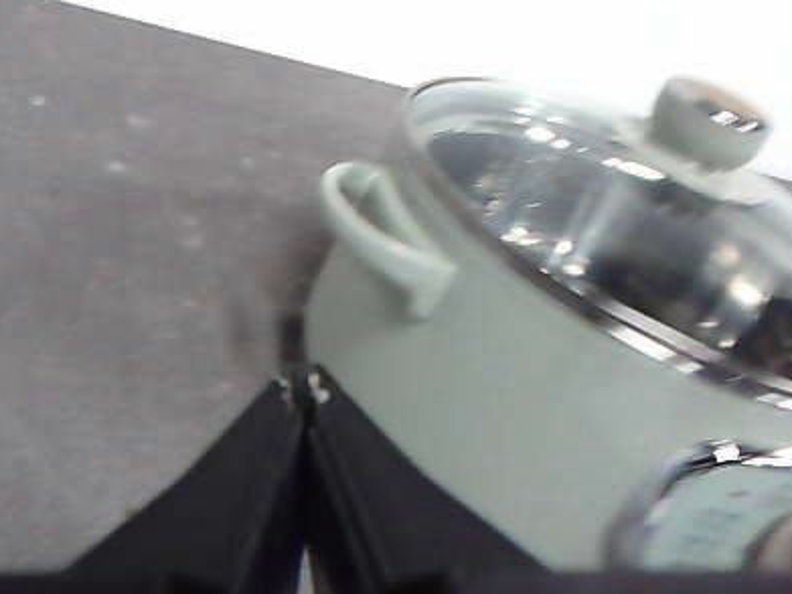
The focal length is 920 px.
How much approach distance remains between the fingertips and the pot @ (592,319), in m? 0.159 m.
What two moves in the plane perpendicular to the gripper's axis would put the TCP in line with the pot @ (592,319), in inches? Right 3.8 in, down 2.7 in.
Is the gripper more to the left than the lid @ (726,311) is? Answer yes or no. Yes.
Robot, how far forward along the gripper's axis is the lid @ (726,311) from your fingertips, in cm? 30.2 cm.
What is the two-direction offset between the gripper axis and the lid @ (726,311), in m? Right 0.212 m, down 0.138 m.
